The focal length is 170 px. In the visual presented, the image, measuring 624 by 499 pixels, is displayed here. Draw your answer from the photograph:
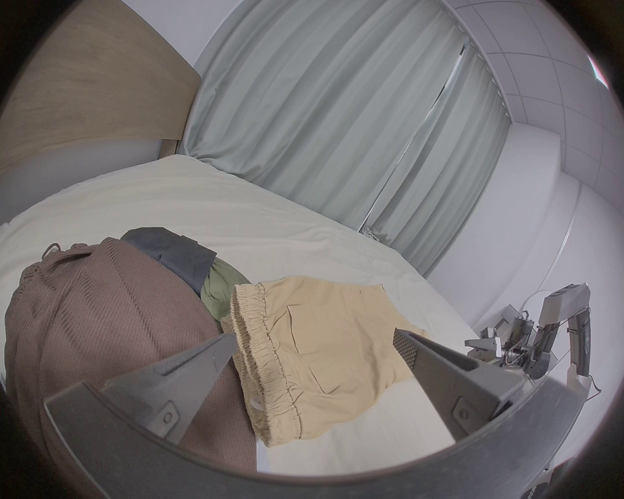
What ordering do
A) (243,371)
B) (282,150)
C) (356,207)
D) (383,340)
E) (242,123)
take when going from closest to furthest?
1. (243,371)
2. (383,340)
3. (242,123)
4. (282,150)
5. (356,207)

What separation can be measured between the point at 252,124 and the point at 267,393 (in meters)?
1.15

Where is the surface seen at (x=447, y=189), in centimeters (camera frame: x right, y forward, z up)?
(138.7, 138.2, 61.4)

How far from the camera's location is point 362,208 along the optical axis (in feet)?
4.29

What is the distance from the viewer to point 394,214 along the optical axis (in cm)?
137.0

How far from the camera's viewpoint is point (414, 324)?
46.5 centimetres

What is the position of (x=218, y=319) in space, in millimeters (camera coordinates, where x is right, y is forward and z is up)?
(-112, 178, -83)

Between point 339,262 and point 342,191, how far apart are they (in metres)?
0.77

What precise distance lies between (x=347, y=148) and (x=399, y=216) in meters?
0.77

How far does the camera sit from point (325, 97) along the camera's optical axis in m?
0.83

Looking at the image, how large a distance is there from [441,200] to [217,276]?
78.77 inches

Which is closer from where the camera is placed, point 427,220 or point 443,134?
point 443,134

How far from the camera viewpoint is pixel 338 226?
1147mm

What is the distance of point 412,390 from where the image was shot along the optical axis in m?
0.24

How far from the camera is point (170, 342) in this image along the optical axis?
4.40 inches

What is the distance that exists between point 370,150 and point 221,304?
126.8 centimetres

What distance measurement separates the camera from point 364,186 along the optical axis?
1204mm

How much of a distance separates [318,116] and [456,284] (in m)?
2.24

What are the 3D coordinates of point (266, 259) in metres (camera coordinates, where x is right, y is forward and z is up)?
(-0.105, 0.386, -0.022)

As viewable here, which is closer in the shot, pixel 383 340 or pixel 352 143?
pixel 383 340

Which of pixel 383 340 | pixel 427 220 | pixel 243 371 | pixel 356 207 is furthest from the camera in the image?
pixel 427 220

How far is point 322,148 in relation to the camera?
0.99 m

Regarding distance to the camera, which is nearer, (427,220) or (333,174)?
(333,174)
